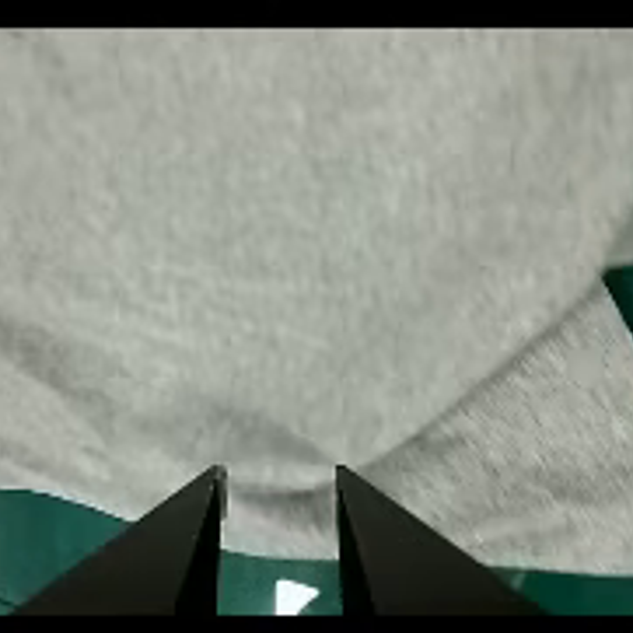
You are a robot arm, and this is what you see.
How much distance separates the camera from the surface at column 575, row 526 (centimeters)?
29.3 centimeters
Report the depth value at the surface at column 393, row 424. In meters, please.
0.306 meters
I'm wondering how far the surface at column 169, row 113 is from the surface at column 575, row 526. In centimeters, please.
21.0 centimeters
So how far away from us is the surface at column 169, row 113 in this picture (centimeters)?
29.7 centimeters
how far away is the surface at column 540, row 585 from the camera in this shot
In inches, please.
12.3 inches
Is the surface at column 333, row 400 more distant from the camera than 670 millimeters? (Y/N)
N
